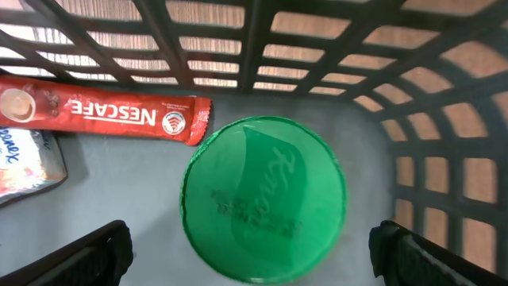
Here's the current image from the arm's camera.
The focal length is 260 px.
### With depth measured from the camera, does `depth(the green round lid near (263, 198)) > depth(the Nescafe sachet near (103, 111))` hold?
A) yes
B) no
B

### In a Ken Burns effect going from the green round lid near (263, 198) to the Nescafe sachet near (103, 111), does the view drift left or right?
A) right
B) left
B

### Sorting items by how far they are from the camera, closest first, does the green round lid near (263, 198) come after the Nescafe sachet near (103, 111)?
A) yes
B) no
B

### To measure how far the Nescafe sachet near (103, 111) is from the gripper, holding the tape's zero end at the Nescafe sachet near (103, 111), which way would the tape run as seen from the camera, right or left?
A) right
B) left
A

